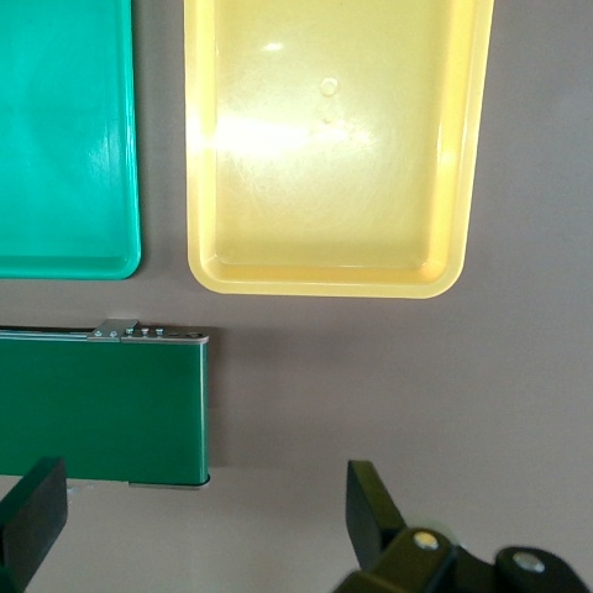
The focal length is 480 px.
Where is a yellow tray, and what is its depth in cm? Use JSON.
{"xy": [334, 111], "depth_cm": 45.3}
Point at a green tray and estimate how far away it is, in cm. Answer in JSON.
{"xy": [5, 95], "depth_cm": 47.2}
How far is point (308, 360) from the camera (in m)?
0.512
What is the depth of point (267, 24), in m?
0.439
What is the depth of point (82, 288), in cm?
51.3
